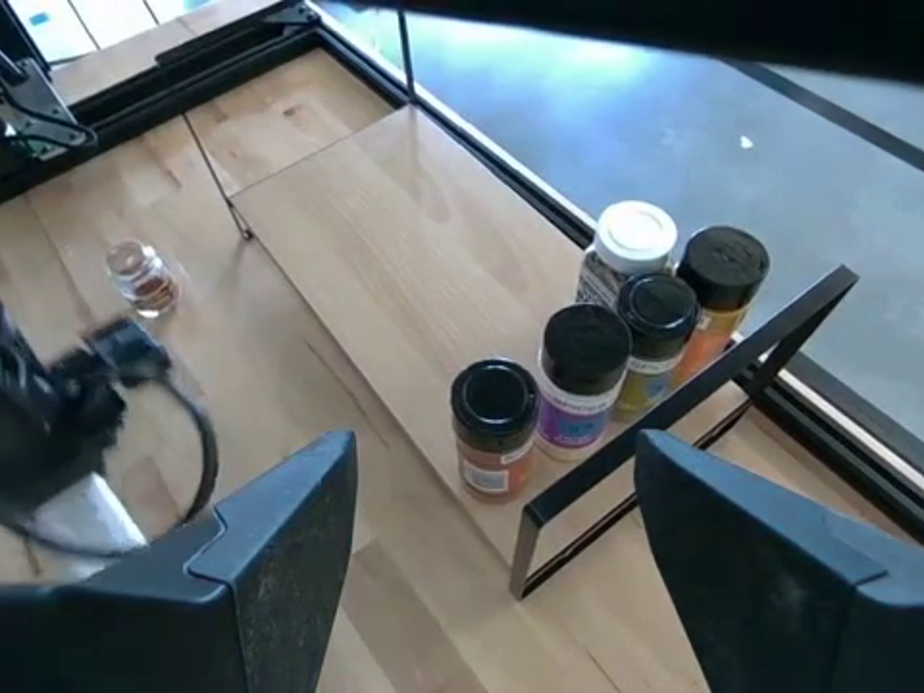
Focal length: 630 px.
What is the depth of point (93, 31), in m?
0.798
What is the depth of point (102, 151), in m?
0.666
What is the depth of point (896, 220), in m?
1.532
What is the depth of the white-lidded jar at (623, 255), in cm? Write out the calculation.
Physical size: about 4.2 cm
Edge pixels: (591, 245), (662, 269)
Size in the image = sqrt((662 - 591)^2 + (269 - 245)^2) = 75 px
Depth = focal length * physical size / size in the image = 630 * 4.2 / 75 = 35.3 cm
